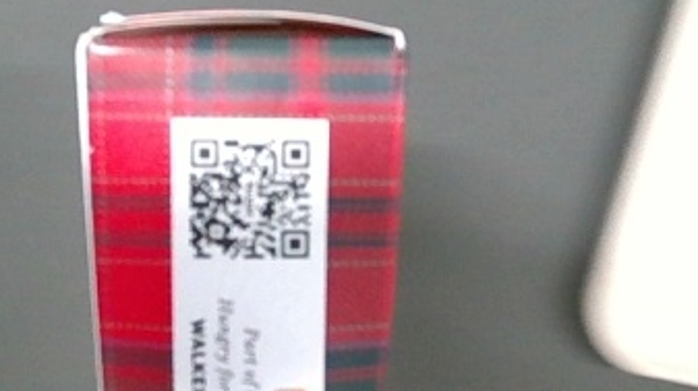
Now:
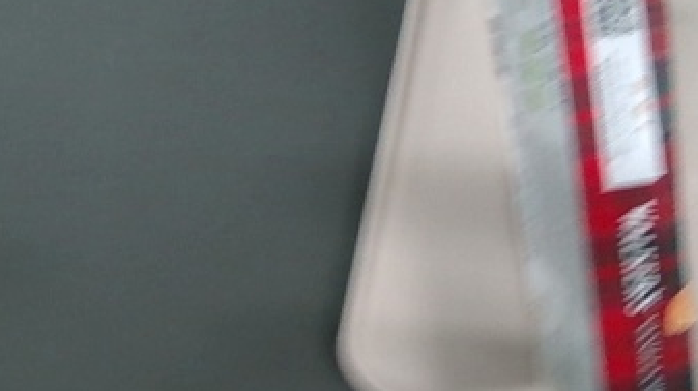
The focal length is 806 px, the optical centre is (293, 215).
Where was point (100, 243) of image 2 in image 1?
hidden
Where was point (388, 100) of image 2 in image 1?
[672, 8]
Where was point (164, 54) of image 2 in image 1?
out of view
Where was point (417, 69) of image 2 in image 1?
out of view
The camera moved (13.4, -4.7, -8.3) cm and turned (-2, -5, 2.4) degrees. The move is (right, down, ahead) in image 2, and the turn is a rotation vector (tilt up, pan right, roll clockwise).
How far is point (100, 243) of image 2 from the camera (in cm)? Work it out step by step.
In image 1: hidden, so can't triangulate
Estimated depth ≈ 41.4 cm
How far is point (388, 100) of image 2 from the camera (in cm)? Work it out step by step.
In image 1: (672, 8)
Lens distortion: small
Corrected for the turn = (672, 8) rotated by (2, 5, -2.4) degrees = (756, -51)
Parallax in x = 756 - 388 = 368 px
Pixels from centre = 756 - 293 = 463 px
Depth = (focal length * move right - pixels from centre * move ahead) / parallax = (806 * 13.4 - 463 * (-8.3)) / 368 = (10800.4 - (-3842.9)) / 368 = 14643.3 / 368 = 39.8 cm
